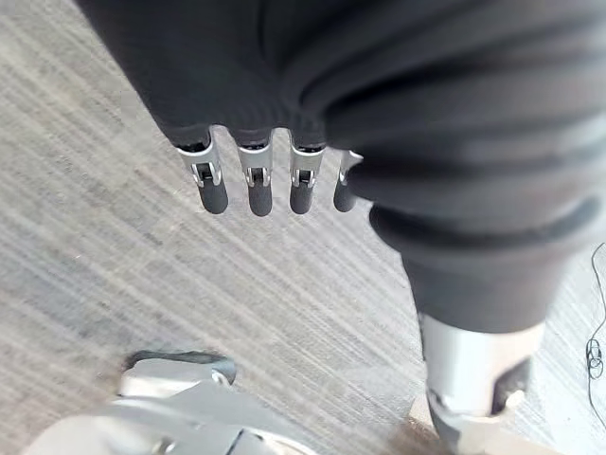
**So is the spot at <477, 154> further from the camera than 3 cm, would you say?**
yes

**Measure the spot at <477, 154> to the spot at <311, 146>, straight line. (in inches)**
4.2 in

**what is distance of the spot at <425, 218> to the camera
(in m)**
0.075 m

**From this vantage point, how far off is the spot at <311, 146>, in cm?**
15.9 cm

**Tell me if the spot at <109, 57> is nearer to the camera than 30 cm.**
no

